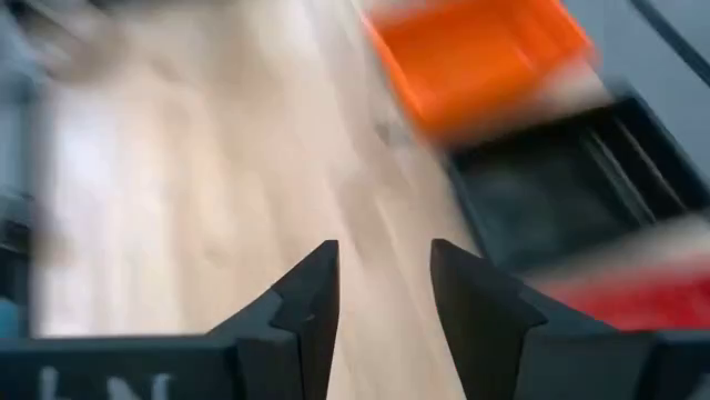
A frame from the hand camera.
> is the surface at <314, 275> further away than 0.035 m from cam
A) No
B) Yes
B
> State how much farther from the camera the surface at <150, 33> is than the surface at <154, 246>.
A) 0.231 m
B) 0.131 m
B
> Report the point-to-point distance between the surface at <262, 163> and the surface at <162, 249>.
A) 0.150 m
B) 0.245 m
A
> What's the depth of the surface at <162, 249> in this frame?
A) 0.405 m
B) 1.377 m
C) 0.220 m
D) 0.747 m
A
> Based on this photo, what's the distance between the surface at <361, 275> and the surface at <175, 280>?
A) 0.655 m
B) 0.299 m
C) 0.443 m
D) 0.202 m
D
